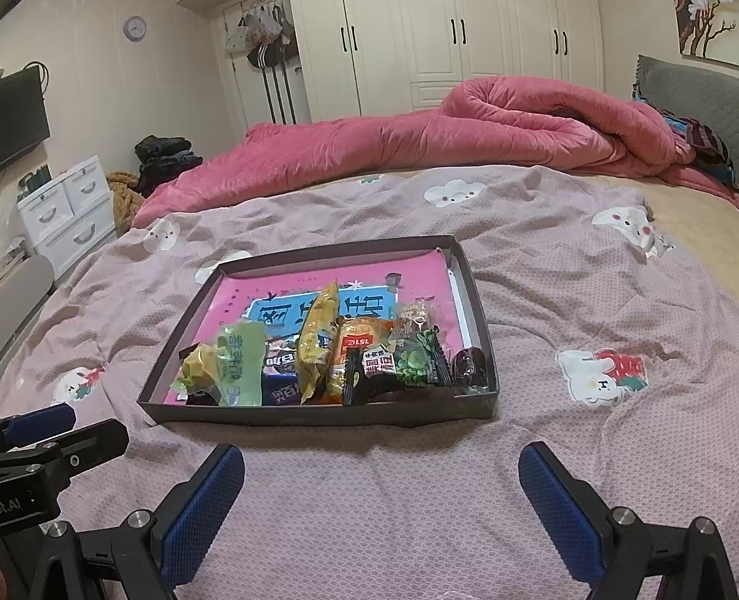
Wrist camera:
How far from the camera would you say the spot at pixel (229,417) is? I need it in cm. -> Somewhere near 23.3 centimetres.
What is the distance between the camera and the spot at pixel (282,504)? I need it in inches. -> About 7.5 inches from the camera.
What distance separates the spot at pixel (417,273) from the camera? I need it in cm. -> About 37.1 centimetres.
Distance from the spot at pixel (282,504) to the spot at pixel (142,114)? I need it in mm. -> Somewhere around 2679 millimetres.
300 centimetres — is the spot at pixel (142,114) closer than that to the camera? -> Yes
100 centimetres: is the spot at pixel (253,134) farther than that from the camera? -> Yes
